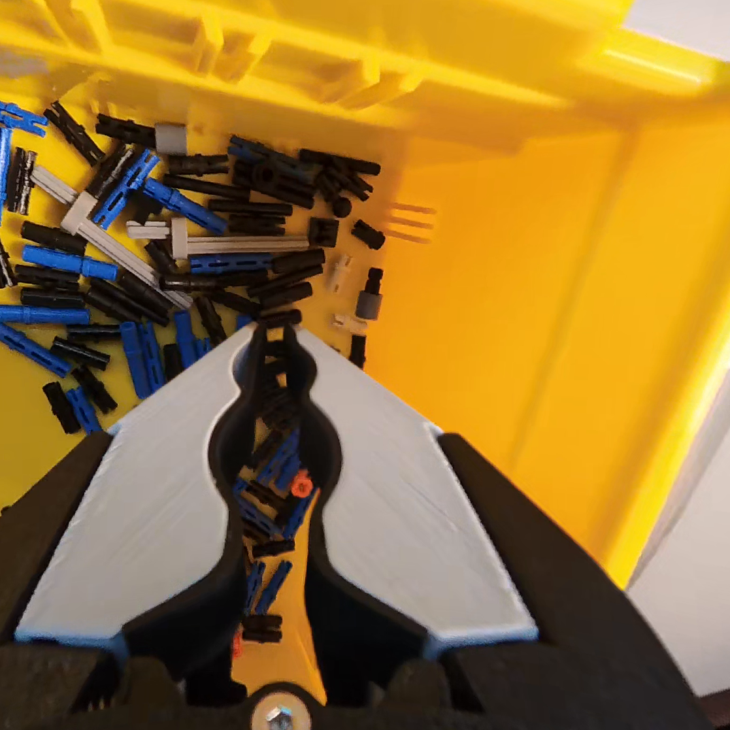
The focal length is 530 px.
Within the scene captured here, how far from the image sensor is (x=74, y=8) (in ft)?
0.21

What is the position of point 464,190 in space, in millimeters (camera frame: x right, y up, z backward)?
(21, 41, -134)

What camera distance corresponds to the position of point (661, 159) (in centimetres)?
9.1

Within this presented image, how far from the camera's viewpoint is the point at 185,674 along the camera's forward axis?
0.07 metres

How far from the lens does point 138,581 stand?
0.06m

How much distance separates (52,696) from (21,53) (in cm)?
10.3

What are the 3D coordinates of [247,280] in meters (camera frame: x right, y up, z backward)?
(-0.036, 0.024, -0.150)

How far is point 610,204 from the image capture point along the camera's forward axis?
99mm

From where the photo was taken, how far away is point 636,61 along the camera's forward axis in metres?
0.08

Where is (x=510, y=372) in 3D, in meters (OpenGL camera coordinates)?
(0.029, -0.002, -0.118)

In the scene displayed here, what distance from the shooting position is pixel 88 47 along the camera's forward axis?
0.269 ft

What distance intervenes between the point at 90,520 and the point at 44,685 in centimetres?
2.4

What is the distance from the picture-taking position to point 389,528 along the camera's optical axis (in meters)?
0.08

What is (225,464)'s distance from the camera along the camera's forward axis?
3.59 inches
